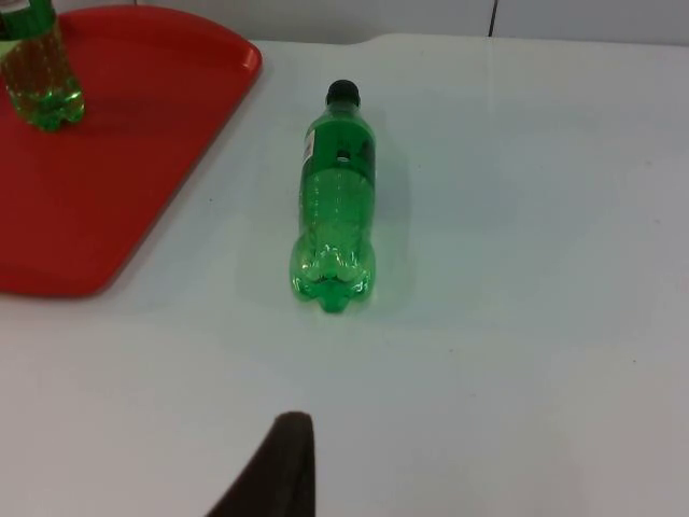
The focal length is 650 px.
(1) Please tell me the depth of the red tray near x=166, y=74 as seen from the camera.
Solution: 26.7 in
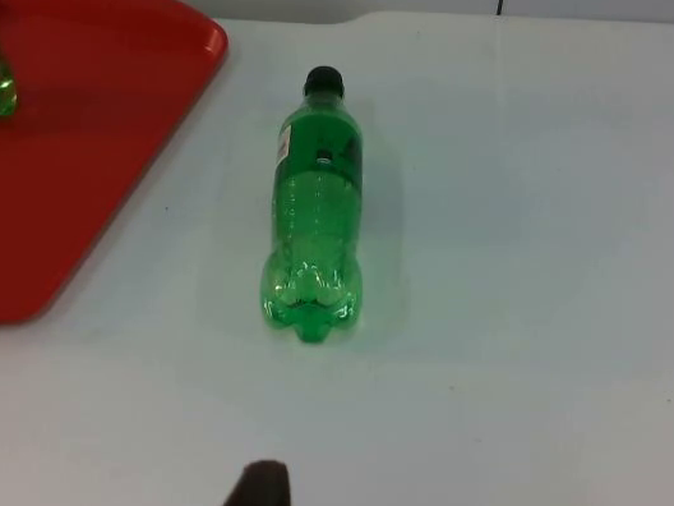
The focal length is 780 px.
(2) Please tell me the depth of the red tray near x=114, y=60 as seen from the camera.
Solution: 26.7 in
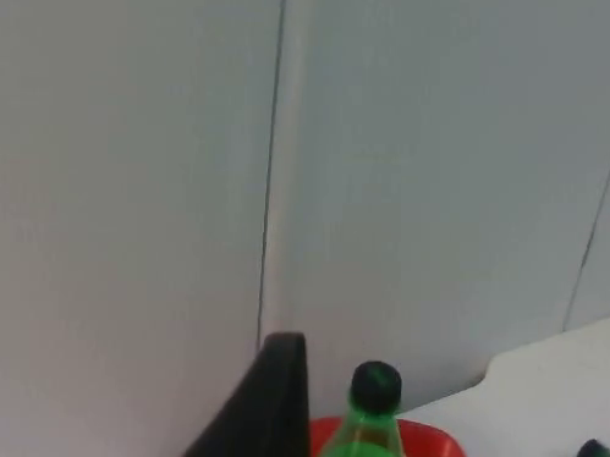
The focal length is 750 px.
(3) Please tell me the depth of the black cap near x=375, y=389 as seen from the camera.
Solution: 17.1 in
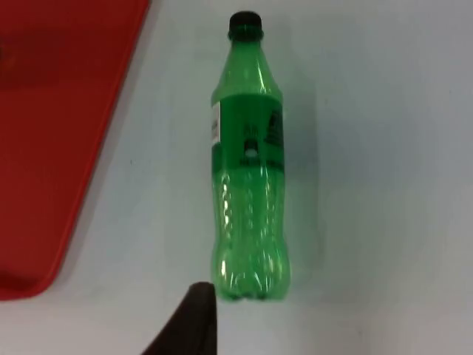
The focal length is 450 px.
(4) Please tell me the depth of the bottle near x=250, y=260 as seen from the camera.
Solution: 13.0 in
